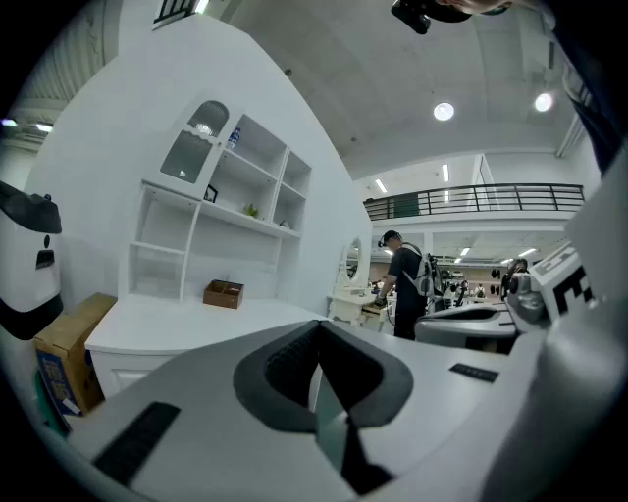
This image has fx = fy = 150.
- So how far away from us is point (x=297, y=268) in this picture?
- Depth: 108.8cm.
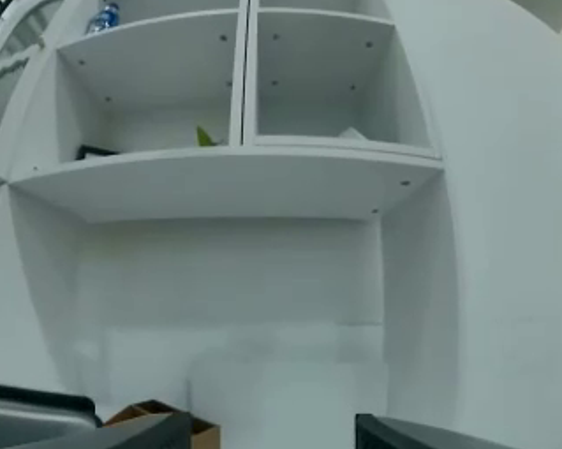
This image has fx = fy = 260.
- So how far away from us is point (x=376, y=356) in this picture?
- Depth: 51.1cm.
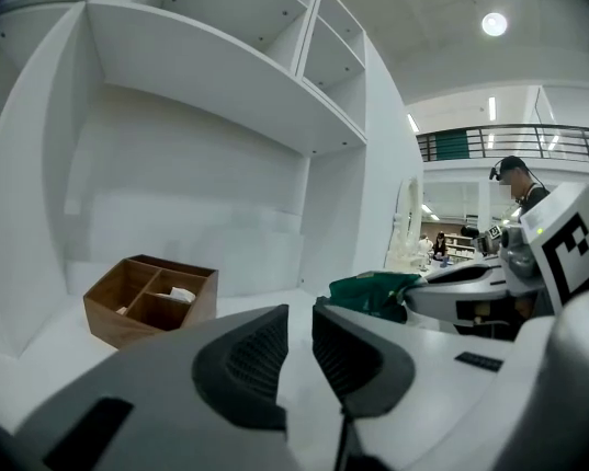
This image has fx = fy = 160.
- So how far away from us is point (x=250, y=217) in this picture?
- Depth: 51.8cm.
